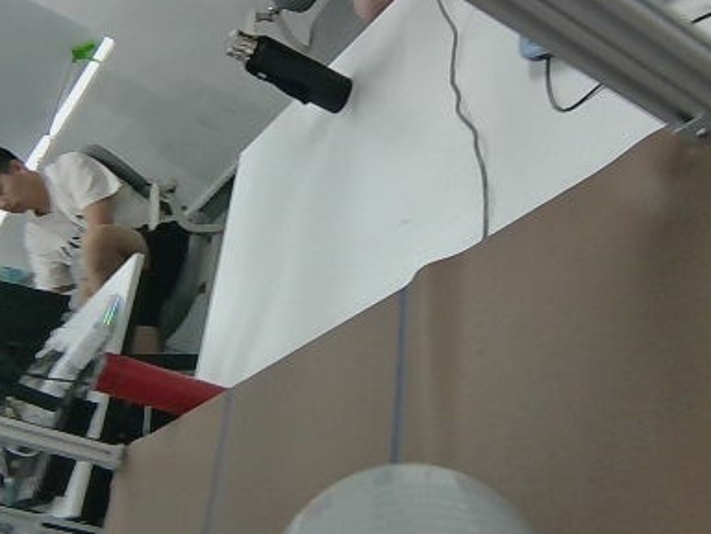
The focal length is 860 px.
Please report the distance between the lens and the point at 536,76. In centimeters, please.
About 103.9 cm
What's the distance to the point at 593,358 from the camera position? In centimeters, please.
About 66.0 cm
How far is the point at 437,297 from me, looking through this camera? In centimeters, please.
About 86.2 cm
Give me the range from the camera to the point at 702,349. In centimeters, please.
About 58.1 cm
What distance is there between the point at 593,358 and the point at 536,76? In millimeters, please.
About 486 mm
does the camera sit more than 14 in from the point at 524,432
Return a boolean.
True
